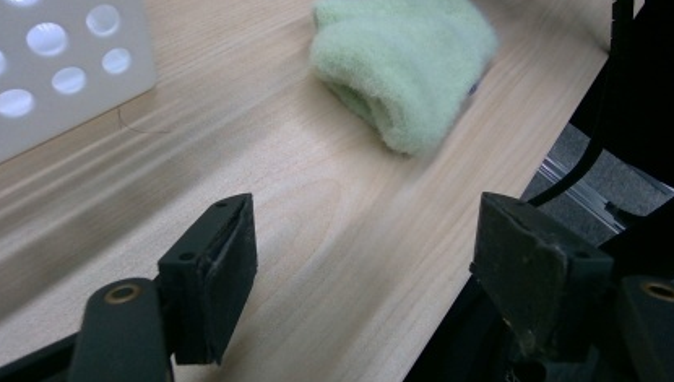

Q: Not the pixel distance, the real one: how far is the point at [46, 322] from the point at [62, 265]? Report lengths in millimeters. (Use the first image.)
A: Best guess: 15 mm.
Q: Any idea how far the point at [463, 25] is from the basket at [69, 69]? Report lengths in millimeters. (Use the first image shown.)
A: Looks like 167 mm.
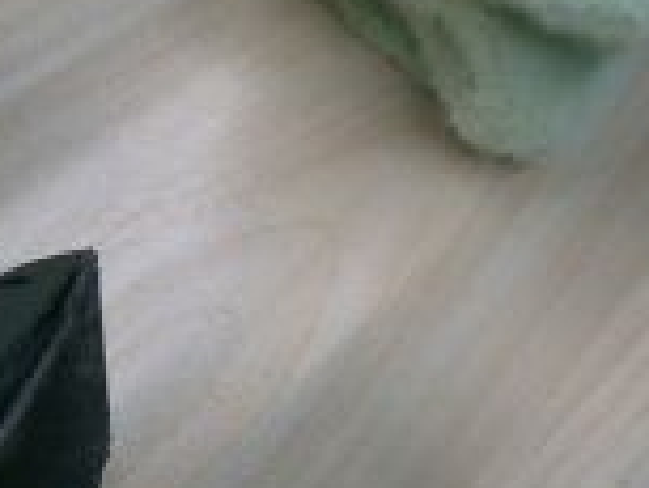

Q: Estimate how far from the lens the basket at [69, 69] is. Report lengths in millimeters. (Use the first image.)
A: Its depth is about 101 mm.
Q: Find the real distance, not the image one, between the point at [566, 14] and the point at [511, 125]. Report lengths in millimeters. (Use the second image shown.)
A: They're about 21 mm apart.
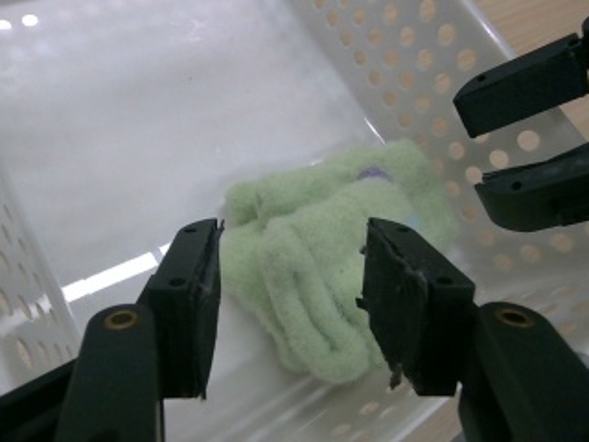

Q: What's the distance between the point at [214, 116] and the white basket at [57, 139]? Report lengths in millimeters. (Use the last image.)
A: About 78 mm, straight-line.
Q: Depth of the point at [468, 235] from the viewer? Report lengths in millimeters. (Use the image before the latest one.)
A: Looks like 146 mm.
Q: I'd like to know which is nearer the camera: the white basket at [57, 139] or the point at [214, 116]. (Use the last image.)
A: The white basket at [57, 139] is the nearer one.
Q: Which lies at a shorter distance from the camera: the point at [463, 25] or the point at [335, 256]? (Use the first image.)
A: It's the point at [335, 256].
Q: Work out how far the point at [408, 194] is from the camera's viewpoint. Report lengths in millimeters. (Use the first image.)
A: Close to 145 mm.
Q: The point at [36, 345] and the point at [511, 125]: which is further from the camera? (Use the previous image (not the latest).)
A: The more distant is the point at [511, 125].
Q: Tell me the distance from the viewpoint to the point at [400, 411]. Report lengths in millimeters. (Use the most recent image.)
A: Approximately 148 mm.
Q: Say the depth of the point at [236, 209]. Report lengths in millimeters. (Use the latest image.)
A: About 178 mm.
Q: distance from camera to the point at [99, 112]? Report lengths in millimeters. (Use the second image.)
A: Close to 139 mm.
